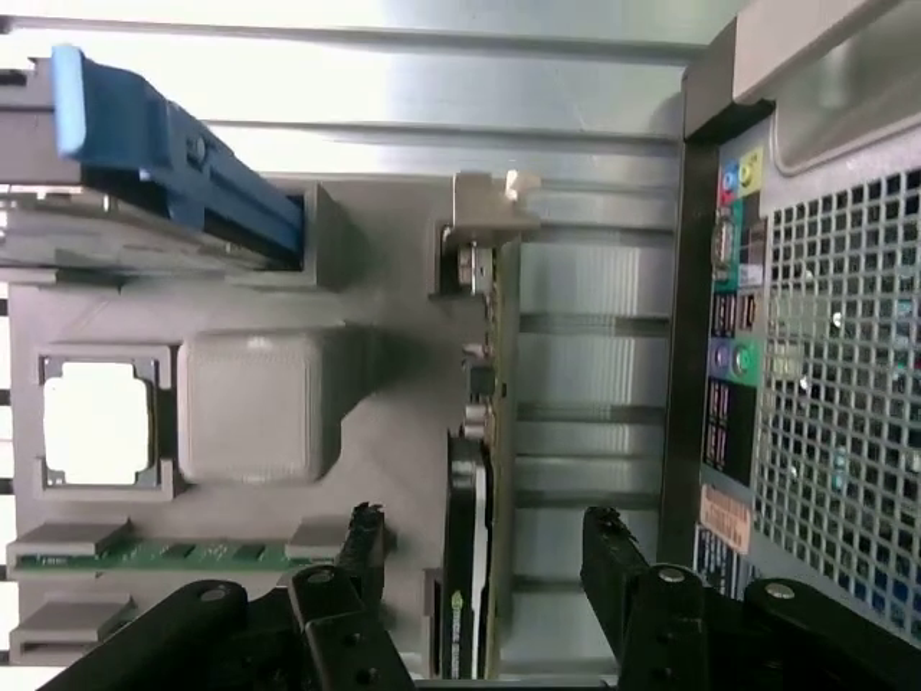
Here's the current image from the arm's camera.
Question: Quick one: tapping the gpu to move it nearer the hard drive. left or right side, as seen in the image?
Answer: right

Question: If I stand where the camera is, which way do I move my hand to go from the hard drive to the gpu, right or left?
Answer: right

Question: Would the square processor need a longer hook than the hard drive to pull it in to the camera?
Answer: yes

